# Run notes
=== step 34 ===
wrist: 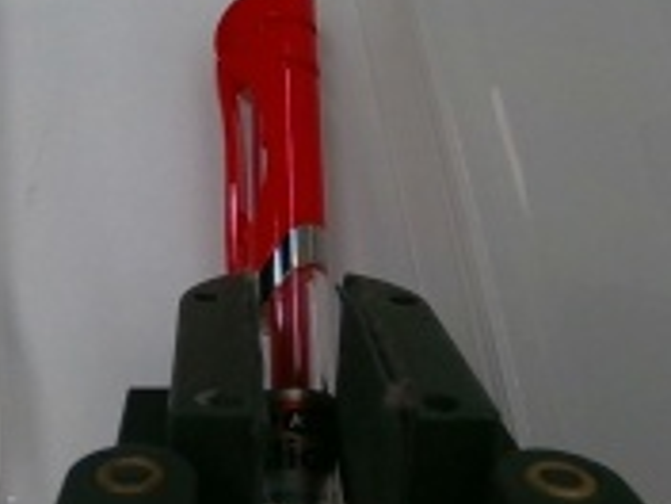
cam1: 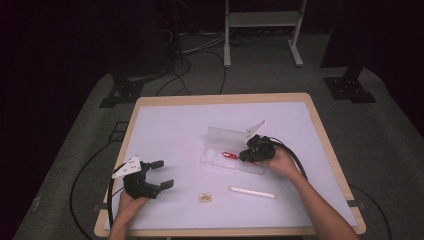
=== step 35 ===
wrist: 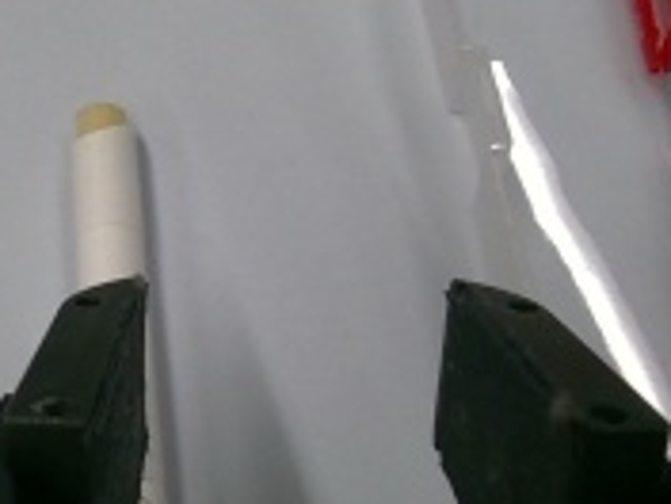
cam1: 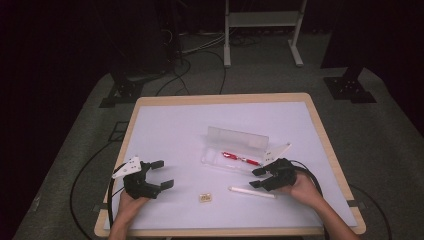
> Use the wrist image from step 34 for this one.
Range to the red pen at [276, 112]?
106 mm
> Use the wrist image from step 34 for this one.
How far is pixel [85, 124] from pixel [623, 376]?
91 mm
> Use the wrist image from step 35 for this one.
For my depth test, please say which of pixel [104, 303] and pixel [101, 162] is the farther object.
pixel [101, 162]
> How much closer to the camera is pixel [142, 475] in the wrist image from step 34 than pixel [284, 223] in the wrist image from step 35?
97 mm
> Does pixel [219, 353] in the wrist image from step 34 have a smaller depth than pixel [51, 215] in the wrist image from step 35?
yes
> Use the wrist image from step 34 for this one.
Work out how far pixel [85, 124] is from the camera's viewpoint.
132 mm
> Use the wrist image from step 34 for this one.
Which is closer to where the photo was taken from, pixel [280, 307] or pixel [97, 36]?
pixel [280, 307]
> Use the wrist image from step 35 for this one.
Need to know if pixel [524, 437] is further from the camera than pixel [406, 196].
no
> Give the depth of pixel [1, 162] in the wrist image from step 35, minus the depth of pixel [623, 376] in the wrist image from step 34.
38 mm
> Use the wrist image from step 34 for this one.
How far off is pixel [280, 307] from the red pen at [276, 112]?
26 mm
